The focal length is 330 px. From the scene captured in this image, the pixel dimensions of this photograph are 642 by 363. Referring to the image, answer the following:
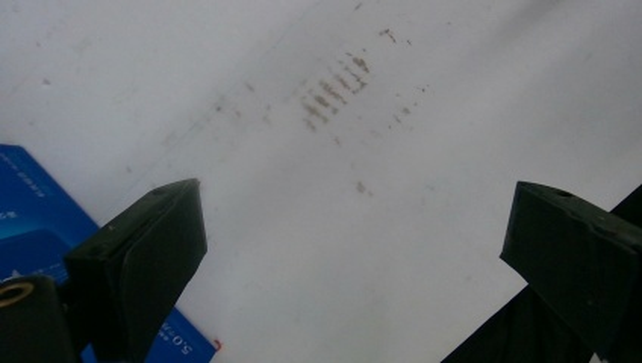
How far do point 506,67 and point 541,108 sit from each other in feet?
0.150

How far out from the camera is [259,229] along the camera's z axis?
282mm

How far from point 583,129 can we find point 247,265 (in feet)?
1.016

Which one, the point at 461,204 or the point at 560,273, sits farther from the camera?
the point at 461,204

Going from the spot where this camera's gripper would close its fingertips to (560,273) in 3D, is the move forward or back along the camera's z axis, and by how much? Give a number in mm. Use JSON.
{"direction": "back", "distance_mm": 38}

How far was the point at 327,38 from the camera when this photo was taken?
0.896ft

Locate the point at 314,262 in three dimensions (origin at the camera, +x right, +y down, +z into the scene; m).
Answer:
(-0.006, 0.069, 0.284)

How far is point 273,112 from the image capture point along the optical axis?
27.7 cm

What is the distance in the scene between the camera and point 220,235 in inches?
11.12

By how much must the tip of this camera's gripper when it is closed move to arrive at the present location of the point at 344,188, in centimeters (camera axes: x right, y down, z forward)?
(1.0, -0.2, 16.6)

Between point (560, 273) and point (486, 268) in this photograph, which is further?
point (486, 268)

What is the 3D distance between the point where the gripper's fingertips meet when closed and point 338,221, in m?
0.170

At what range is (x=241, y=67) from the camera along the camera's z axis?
275 mm

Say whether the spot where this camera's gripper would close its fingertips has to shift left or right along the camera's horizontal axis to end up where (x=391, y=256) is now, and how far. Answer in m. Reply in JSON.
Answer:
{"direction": "right", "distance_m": 0.051}

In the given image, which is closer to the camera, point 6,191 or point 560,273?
point 560,273

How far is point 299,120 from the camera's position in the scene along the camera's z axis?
0.277 m

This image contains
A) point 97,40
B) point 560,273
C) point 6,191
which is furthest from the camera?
point 97,40

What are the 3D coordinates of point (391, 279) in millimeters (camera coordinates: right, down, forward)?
(61, 84, 284)

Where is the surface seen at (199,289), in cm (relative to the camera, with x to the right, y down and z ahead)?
(-10.6, 9.4, 28.5)

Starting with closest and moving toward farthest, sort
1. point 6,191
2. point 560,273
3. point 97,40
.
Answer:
1. point 560,273
2. point 6,191
3. point 97,40

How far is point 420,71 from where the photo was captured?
27.4cm

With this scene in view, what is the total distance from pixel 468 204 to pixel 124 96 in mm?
307

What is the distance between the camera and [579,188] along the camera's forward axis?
280 millimetres

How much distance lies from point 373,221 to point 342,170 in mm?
51

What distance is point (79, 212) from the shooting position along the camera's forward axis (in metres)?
0.276

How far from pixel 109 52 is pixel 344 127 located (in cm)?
20.8

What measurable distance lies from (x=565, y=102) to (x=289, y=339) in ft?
1.024
